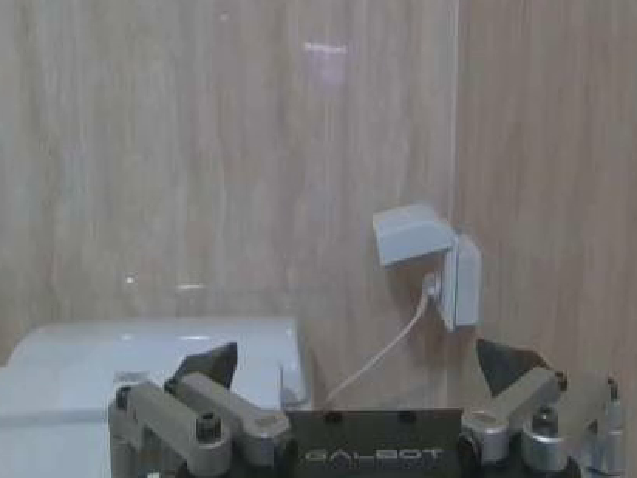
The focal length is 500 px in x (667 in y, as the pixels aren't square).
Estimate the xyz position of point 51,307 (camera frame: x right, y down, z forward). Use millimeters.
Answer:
(-463, 87, 897)

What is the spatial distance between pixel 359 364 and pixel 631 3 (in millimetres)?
629

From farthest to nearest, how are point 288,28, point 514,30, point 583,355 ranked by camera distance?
point 288,28 > point 514,30 > point 583,355

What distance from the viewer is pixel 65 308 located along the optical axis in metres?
0.898

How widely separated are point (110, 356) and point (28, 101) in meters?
0.370

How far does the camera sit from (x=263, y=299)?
2.960 ft

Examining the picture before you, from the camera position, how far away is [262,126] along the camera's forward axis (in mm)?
851

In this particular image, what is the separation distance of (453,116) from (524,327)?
33.3 cm

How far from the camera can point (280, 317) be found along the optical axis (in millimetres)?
828

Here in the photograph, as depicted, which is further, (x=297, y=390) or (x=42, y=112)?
(x=42, y=112)

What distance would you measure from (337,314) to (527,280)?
37.5 cm

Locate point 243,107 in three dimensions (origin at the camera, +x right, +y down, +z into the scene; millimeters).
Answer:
(-126, -167, 845)

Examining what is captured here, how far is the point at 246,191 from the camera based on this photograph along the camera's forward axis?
2.851 feet

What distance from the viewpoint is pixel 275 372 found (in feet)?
2.182

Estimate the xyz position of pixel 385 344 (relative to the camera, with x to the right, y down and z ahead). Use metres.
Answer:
(0.122, 0.141, 0.919)

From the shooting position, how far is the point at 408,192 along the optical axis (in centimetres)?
87.5

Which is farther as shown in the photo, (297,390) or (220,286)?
(220,286)

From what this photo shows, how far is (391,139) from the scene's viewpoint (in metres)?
0.860

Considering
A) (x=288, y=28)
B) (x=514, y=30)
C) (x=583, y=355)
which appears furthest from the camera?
(x=288, y=28)

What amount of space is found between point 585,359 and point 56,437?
0.580 metres

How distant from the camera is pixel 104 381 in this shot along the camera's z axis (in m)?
0.663

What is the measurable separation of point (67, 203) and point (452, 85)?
67.2 cm
